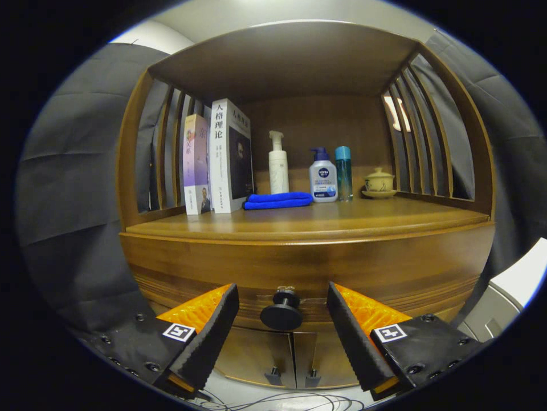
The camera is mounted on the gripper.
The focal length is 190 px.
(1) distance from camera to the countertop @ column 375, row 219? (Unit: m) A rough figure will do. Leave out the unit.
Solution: 0.19
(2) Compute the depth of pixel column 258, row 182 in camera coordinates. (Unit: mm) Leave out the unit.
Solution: 517
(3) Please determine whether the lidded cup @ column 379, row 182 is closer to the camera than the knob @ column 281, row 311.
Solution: no
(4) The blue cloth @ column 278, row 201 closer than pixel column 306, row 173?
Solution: yes
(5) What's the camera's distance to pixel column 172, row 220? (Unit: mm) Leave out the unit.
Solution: 285
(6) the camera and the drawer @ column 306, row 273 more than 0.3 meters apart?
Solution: no
